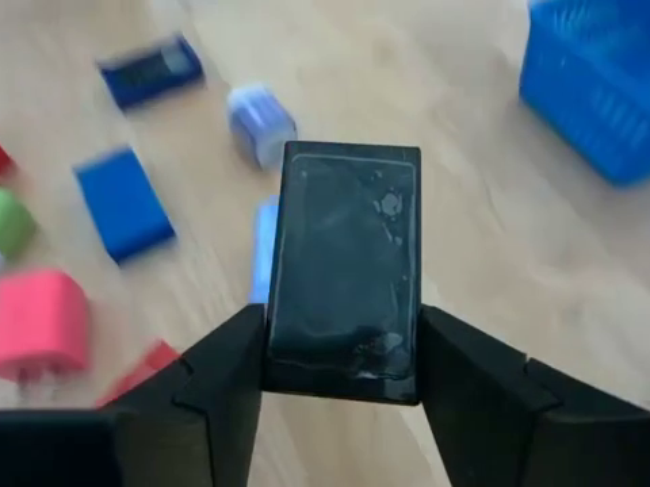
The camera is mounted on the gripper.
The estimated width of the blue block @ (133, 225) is 3.3 cm.
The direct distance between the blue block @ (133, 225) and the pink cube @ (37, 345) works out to 7.3 cm.
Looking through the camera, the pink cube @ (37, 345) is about 17.5 cm away.
